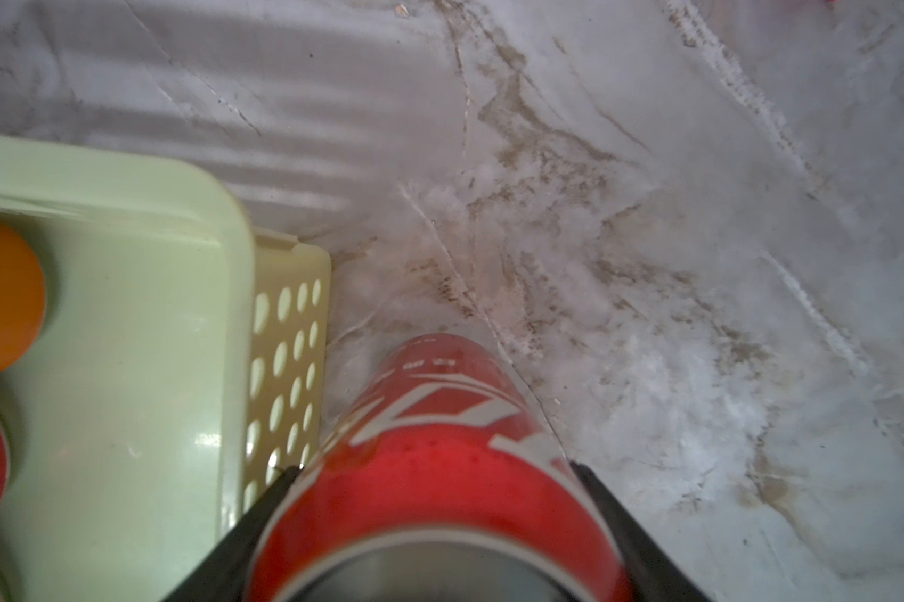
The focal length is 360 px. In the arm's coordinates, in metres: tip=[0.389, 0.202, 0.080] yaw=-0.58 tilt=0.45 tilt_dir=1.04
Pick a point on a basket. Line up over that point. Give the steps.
Basket: pixel (156, 405)
Spot straight below the gripper: (443, 402)
Error right in the picture ≈ -0.125 m
Error up in the picture ≈ -0.002 m
Picture right, in the arm's axes = (cos(yaw), sin(yaw)) = (cos(-0.58), sin(-0.58)) = (0.836, -0.548)
Picture up, in the arm's axes = (-sin(yaw), cos(yaw)) = (0.548, 0.836)
Move = error right × picture right + error up × picture up = -0.125 × (0.836, -0.548) + (-0.002) × (0.548, 0.836) = (-0.106, 0.067) m
New position = tip + move = (0.389, 0.202) + (-0.106, 0.067) = (0.283, 0.269) m
Length of the move = √((-0.106)² + 0.067²) = 0.125 m
Already lined up (within 0.02 m)? 0.125 ≥ 0.02, so no
